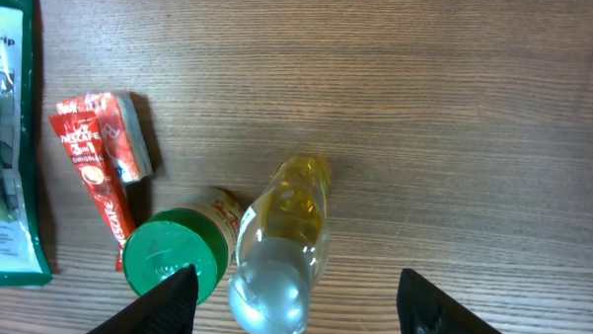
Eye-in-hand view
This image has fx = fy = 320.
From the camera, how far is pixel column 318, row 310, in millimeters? Estimated at 298 mm.
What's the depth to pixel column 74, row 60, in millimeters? Looks like 274 mm.
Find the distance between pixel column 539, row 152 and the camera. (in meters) 0.251 m from the camera.
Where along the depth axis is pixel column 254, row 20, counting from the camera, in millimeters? About 252 mm.
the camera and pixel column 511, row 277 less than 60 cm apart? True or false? true
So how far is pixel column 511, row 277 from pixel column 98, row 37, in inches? About 16.1 in.
